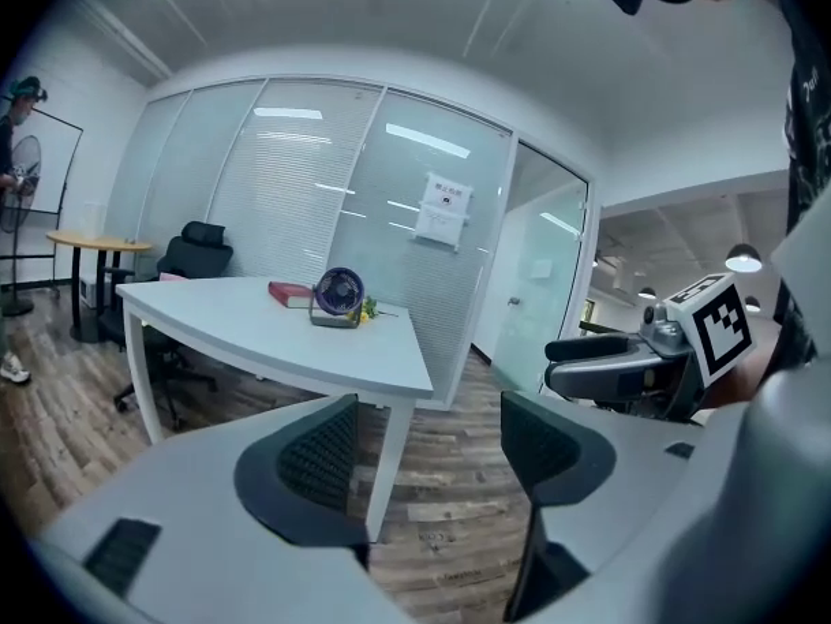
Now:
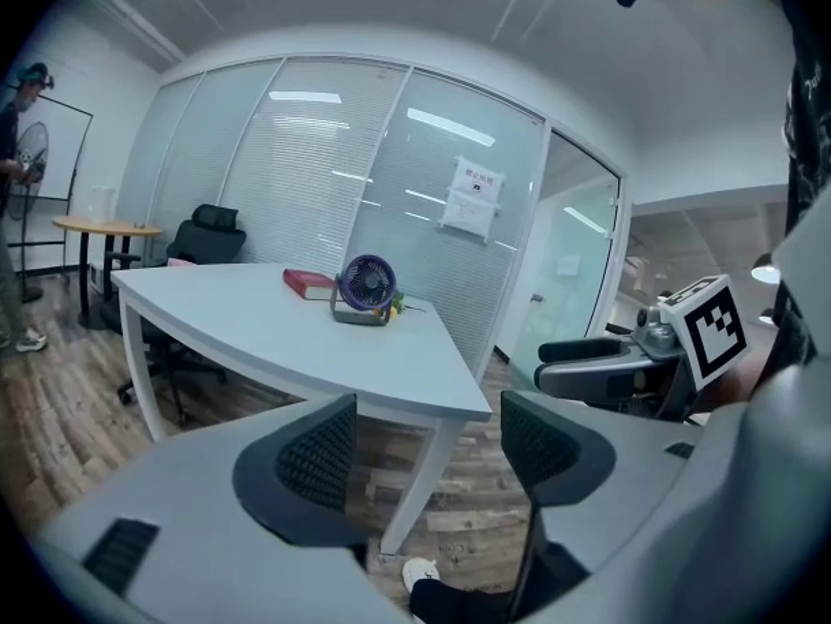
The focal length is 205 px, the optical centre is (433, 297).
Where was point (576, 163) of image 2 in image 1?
[547, 170]
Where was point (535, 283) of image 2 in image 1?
[512, 286]
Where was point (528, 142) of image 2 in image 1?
[496, 154]
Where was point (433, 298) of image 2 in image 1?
[408, 304]
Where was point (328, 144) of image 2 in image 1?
[309, 158]
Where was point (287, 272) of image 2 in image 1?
[271, 284]
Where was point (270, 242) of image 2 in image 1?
[256, 256]
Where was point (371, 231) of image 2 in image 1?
[351, 241]
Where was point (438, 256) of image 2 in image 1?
[412, 265]
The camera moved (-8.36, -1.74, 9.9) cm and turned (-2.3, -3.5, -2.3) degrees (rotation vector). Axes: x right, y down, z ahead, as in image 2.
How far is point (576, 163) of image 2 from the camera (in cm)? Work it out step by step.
Same point in image 1: (547, 170)
Lens distortion: too large to triangulate
Depth by eye ~ 156.8 cm
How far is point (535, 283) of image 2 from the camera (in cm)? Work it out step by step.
Same point in image 1: (512, 286)
Lens distortion: small
Without the rotation = (512, 286) rotated by (2.3, 3.5, 2.3) degrees = (528, 281)
Parallax in x = 528 - 535 = -7 px, too small to triangulate
Depth by eye ~ 245.4 cm
